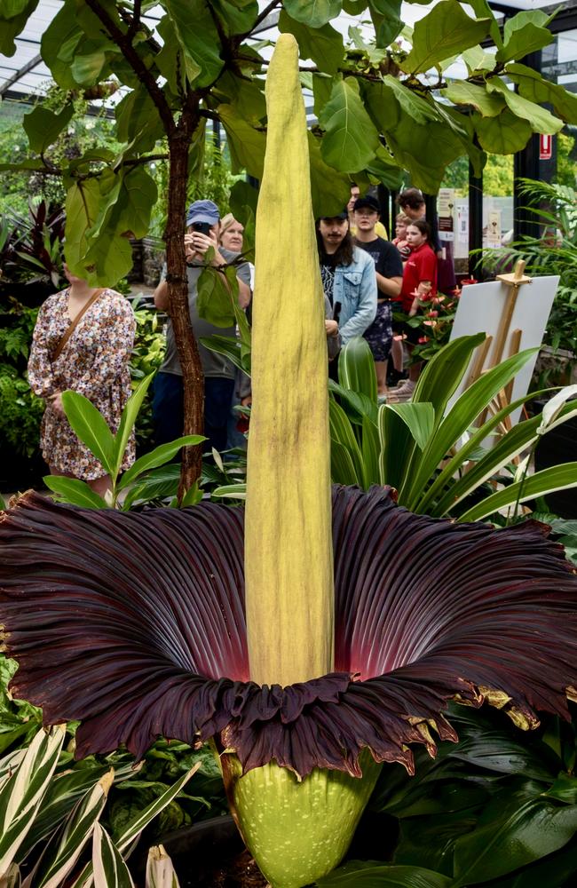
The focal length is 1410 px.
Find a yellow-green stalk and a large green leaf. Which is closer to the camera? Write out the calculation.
Yellow-green stalk: at (289, 411), depth ≈ 277.0 cm
Large green leaf: at (460, 424), depth ≈ 368.2 cm
Depths: 277.0 < 368.2
Closer: yellow-green stalk
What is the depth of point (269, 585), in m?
2.82
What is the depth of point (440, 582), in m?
2.91
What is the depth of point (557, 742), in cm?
317.0
